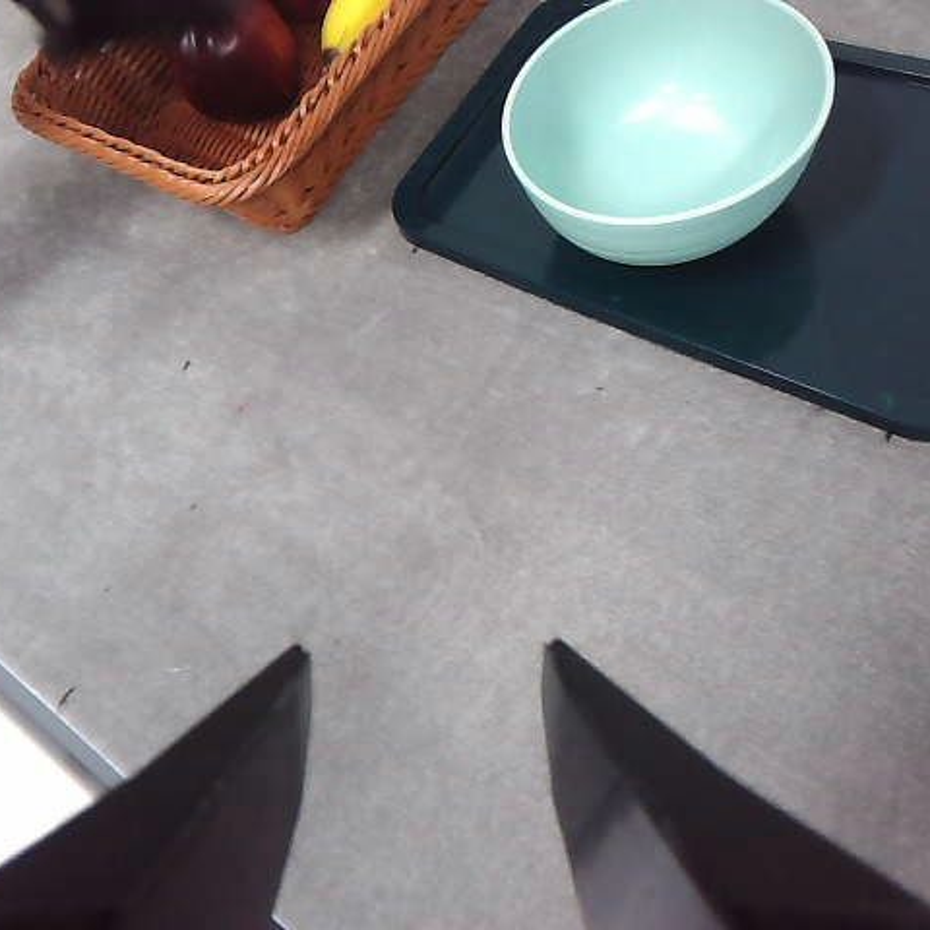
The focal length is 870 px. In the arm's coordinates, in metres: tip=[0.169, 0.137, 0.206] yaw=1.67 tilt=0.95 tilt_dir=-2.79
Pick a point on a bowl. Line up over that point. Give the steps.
Bowl: pixel (663, 121)
Spot straight below the gripper: (616, 844)
Error right in the picture ≈ 0.054 m
Error up in the picture ≈ 0.284 m
Picture right, in the arm's axes = (cos(yaw), sin(yaw)) = (cos(1.67), sin(1.67)) = (-0.099, 0.995)
Picture up, in the arm's axes = (-sin(yaw), cos(yaw)) = (-0.995, -0.099)
Move = error right × picture right + error up × picture up = 0.054 × (-0.099, 0.995) + 0.284 × (-0.995, -0.099) = (-0.288, 0.026) m
Target = tip + move = (0.169, 0.137) + (-0.288, 0.026) = (-0.119, 0.163) m
Distance to move = √((-0.288)² + 0.026²) = 0.289 m
Lined up before the move (within 0.02 m)? 0.289 ≥ 0.02, so no
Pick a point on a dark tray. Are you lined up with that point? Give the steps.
Dark tray: pixel (874, 301)
Spot straight below the gripper: (616, 844)
Error right in the picture ≈ 0.116 m
Error up in the picture ≈ 0.182 m
Picture right, in the arm's axes = (cos(yaw), sin(yaw)) = (cos(1.67), sin(1.67)) = (-0.099, 0.995)
Picture up, in the arm's axes = (-sin(yaw), cos(yaw)) = (-0.995, -0.099)
Move = error right × picture right + error up × picture up = 0.116 × (-0.099, 0.995) + 0.182 × (-0.995, -0.099) = (-0.193, 0.097) m
Target = tip + move = (0.169, 0.137) + (-0.193, 0.097) = (-0.024, 0.234) m
Distance to move = √((-0.193)² + 0.097²) = 0.216 m
Lined up (within 0.02 m)? 0.216 ≥ 0.02, so no
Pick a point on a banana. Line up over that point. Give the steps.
Banana: pixel (336, 39)
Spot straight below the gripper: (616, 844)
Error right in the picture ≈ -0.086 m
Error up in the picture ≈ 0.349 m
Picture right, in the arm's axes = (cos(yaw), sin(yaw)) = (cos(1.67), sin(1.67)) = (-0.099, 0.995)
Picture up, in the arm's axes = (-sin(yaw), cos(yaw)) = (-0.995, -0.099)
Move = error right × picture right + error up × picture up = -0.086 × (-0.099, 0.995) + 0.349 × (-0.995, -0.099) = (-0.339, -0.120) m
Target = tip + move = (0.169, 0.137) + (-0.339, -0.120) = (-0.170, 0.017) m
Distance to move = √((-0.339)² + (-0.120)²) = 0.360 m
Lined up before the move (within 0.02 m)? 0.360 ≥ 0.02, so no
